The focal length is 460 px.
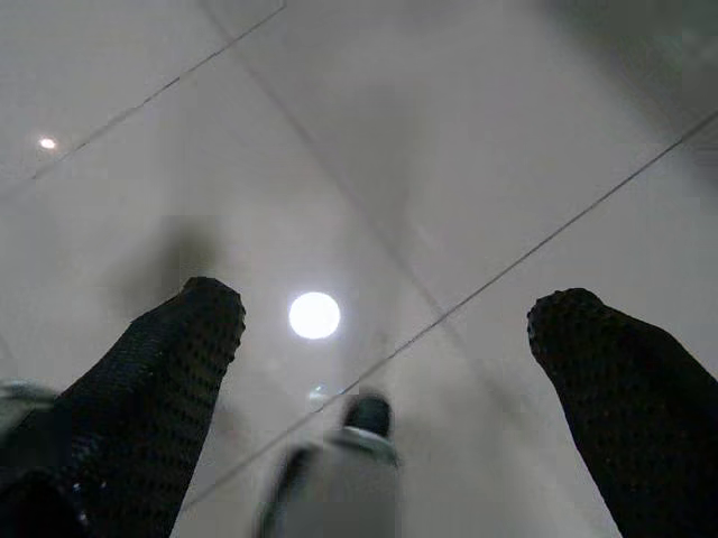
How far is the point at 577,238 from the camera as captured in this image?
2.033ft

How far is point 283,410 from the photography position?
0.607 m

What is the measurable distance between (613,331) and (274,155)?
0.633 meters

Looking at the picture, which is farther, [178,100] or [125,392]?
[178,100]

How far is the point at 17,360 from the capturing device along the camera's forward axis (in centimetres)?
64.9

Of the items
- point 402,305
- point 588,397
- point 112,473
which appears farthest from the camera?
point 402,305

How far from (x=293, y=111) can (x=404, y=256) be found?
0.272 m

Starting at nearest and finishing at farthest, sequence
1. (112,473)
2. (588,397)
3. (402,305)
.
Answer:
(112,473)
(588,397)
(402,305)

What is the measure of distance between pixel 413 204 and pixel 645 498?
1.912 ft

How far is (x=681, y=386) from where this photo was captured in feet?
0.214

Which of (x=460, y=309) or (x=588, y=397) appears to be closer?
(x=588, y=397)

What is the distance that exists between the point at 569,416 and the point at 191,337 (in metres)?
0.073

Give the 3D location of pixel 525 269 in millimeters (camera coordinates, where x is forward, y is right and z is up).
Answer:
(617, 226, -2)

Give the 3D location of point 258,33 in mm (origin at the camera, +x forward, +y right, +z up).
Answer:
(694, -156, 362)

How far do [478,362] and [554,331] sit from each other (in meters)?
0.536

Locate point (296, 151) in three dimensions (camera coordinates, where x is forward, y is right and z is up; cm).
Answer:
(66.0, -9.2, 16.9)

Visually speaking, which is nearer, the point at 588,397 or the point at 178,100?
the point at 588,397

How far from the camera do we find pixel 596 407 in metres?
0.080

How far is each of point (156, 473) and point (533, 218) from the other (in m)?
0.627

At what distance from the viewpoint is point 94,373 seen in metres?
0.066

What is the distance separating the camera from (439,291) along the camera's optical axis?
24.27 inches

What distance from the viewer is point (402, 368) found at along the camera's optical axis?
0.608m

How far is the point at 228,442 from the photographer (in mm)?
608
